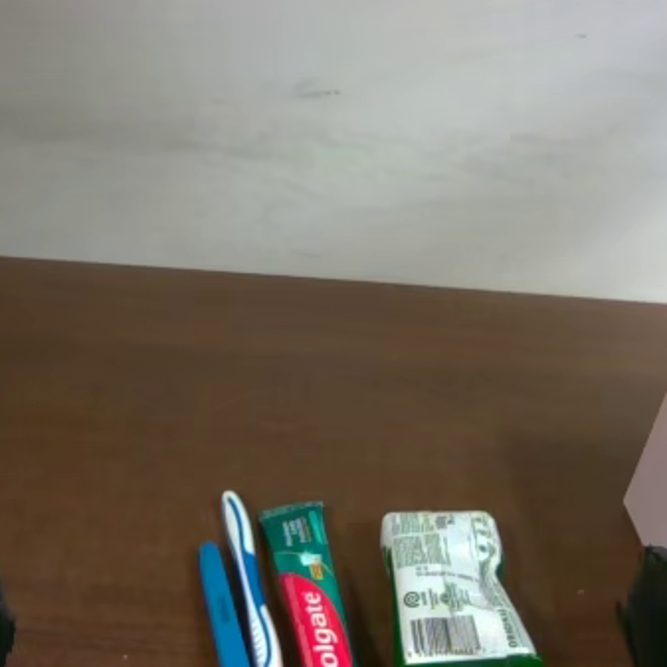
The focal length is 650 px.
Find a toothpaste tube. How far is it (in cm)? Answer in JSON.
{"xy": [291, 523], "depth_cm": 32.8}
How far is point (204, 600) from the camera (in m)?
0.297
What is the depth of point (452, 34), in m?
0.523
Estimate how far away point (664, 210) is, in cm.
58.3
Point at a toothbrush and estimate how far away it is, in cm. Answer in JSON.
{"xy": [266, 646], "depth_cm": 26.3}
